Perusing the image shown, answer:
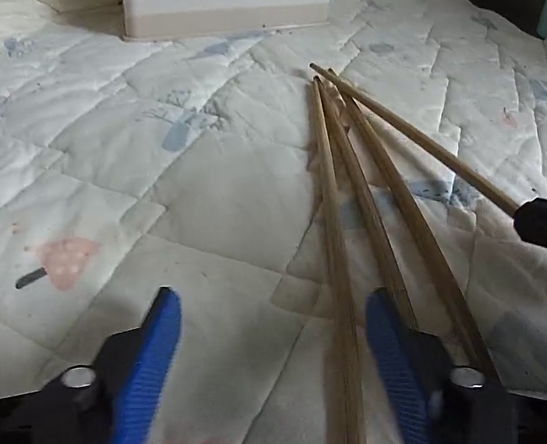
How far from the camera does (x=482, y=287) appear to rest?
160 millimetres

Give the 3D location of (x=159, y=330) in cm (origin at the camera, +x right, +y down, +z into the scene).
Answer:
(-3.0, 2.8, 10.2)

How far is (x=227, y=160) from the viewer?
20.4 cm

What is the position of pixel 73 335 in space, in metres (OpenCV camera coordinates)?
(-0.072, 0.042, 0.133)

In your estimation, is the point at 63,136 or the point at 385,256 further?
the point at 63,136

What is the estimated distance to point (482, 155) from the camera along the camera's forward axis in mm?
225

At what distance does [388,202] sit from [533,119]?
17.5 centimetres

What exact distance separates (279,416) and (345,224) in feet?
0.29

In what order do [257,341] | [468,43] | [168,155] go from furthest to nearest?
[468,43]
[168,155]
[257,341]

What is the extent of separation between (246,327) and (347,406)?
0.04 metres

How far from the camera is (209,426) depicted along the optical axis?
0.386 ft

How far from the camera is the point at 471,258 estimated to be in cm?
17.2

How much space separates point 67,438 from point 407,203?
0.17 meters

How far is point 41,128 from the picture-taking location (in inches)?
8.43

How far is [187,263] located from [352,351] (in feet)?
0.23

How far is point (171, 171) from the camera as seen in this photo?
0.20m

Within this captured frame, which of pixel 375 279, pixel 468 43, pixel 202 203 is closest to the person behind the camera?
pixel 375 279

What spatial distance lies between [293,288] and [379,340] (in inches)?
2.06

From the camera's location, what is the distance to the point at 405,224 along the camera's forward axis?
7.16 inches

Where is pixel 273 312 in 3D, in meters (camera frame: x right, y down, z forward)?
(0.000, 0.033, 0.149)

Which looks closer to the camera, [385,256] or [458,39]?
[385,256]

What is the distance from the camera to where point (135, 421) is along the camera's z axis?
0.08 meters

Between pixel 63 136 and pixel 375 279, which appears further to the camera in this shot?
pixel 63 136
